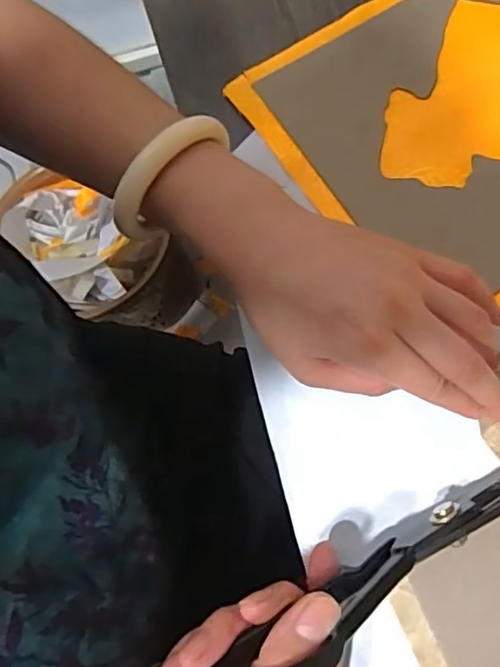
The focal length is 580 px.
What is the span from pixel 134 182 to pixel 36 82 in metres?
0.075

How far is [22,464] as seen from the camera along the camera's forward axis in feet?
0.827

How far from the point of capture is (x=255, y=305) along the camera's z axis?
0.947 ft

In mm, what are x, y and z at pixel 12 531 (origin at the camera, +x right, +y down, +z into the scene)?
(-80, 68, 250)

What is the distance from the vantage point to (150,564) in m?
0.302

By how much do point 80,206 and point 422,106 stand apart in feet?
2.315

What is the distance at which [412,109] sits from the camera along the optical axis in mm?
350

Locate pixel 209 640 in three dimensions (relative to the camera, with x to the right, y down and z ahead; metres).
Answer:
(-0.010, 0.123, 0.269)

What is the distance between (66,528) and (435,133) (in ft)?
0.947

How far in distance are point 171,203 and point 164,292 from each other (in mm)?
681

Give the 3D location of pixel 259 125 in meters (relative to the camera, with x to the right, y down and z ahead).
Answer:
(0.010, -0.137, 0.366)

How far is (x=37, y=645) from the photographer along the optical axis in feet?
0.799

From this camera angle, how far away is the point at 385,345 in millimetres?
254

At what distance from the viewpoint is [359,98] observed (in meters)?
0.357

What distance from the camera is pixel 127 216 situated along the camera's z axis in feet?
1.053

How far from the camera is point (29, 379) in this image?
253mm
